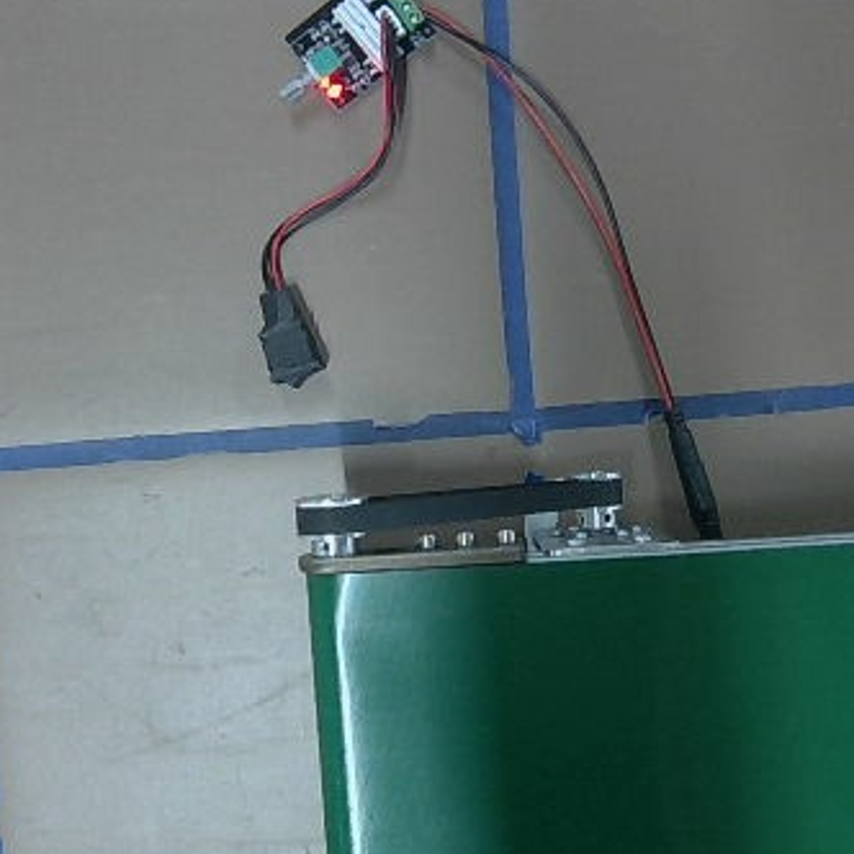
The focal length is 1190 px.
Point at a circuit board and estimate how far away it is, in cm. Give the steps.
Location: (338, 39)
Edges: (331, 1), (381, 63)
Size in the image = sqrt((381 - 331)^2 + (63 - 1)^2) = 80 px
Physical size: about 3.1 cm
Depth = focal length * physical size / size in the image = 1190 * 3.1 / 80 = 46.1 cm
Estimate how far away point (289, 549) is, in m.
0.499
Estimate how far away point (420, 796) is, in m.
0.432
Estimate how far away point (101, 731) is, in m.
0.506
